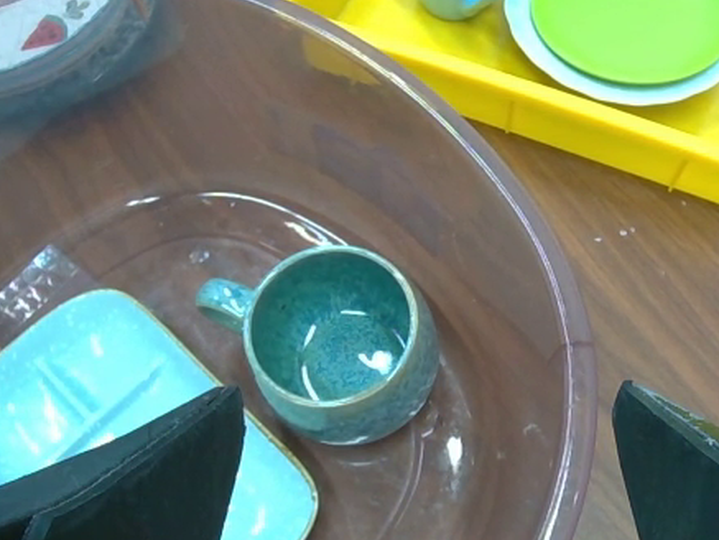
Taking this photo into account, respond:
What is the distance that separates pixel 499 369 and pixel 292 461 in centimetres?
12.9

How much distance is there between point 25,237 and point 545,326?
36.7cm

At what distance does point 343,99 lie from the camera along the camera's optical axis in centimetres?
35.5

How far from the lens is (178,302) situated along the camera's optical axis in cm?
45.2

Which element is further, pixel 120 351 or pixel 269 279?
pixel 120 351

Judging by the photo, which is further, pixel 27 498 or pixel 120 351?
pixel 120 351

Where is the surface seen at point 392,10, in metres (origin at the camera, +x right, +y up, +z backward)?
(0.028, 0.213, -0.550)

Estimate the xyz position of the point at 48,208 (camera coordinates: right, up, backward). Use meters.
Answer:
(-0.209, 0.041, -0.465)

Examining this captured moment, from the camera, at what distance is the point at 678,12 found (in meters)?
0.473

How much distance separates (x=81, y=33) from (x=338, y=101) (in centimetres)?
14.8

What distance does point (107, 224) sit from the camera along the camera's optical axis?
0.484 metres

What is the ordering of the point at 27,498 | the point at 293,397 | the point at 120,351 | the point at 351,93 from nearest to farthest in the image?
1. the point at 27,498
2. the point at 293,397
3. the point at 351,93
4. the point at 120,351

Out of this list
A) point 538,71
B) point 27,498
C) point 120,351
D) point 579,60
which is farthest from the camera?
point 538,71

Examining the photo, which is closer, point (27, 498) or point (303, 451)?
point (27, 498)

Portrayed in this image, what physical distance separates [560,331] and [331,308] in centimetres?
17.6

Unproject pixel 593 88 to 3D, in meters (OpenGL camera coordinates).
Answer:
(0.165, 0.128, -0.450)

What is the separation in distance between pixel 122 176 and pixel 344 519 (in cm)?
27.8

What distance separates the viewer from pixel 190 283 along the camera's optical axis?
45.8 cm

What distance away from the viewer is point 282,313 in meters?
0.374

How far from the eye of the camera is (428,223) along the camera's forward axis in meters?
0.364

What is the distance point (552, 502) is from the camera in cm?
22.0

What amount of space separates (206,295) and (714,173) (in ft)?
1.081

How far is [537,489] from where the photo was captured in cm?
24.2
